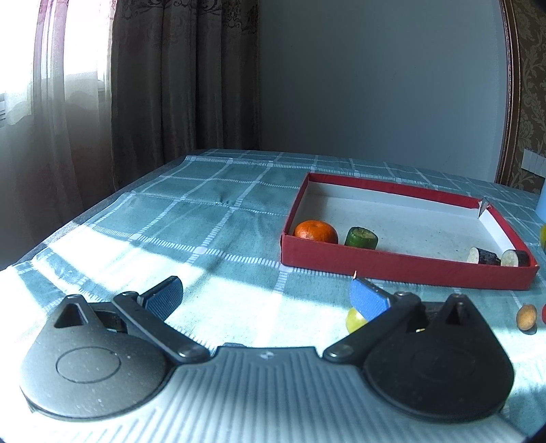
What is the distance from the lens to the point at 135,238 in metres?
0.270

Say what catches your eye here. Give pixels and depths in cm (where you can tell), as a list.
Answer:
- small yellow tomato [354, 320]
- box [402, 269]: 20.2 cm
- checked teal tablecloth [205, 231]: 28.8 cm
- brown longan [526, 317]

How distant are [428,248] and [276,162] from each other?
1.160ft

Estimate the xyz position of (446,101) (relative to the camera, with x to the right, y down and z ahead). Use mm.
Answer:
(796, -516, 832)

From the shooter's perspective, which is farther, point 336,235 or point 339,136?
point 339,136

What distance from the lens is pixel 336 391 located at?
45mm

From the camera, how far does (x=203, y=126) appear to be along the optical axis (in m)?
0.936

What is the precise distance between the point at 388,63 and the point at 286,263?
1118mm

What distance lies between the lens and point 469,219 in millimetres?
317

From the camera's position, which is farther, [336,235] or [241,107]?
[241,107]

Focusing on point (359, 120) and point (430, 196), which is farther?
point (359, 120)

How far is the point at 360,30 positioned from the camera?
2.885ft

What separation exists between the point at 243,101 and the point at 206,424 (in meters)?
1.285

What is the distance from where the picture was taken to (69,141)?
533 millimetres

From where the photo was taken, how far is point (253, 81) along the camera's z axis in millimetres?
1169

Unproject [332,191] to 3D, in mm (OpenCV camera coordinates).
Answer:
(99, -40, 375)

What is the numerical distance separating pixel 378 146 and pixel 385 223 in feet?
3.044

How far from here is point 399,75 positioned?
0.896 meters
